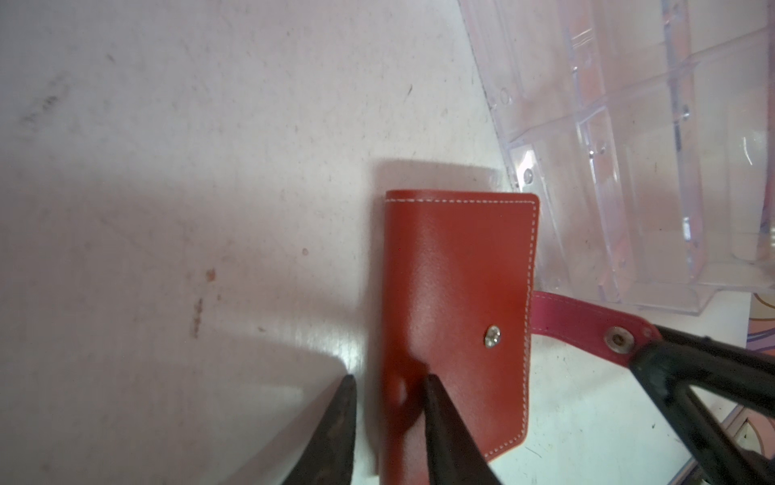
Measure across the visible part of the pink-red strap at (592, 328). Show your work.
True size ≈ 2.0 cm
Opposite edges: (585, 351), (600, 306)
Size in pixels = √((600 − 585)² + (351 − 306)²) = 47 px
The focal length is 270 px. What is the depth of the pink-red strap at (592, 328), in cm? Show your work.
Depth = focal length × true size ÷ size in pixels = 270 × 2.0 ÷ 47 = 11.5 cm
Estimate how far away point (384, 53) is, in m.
0.094
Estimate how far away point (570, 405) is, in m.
0.175
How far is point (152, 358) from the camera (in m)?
0.069
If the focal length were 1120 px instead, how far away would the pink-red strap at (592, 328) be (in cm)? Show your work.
Depth = focal length × true size ÷ size in pixels = 1120 × 2.0 ÷ 47 = 47.7 cm
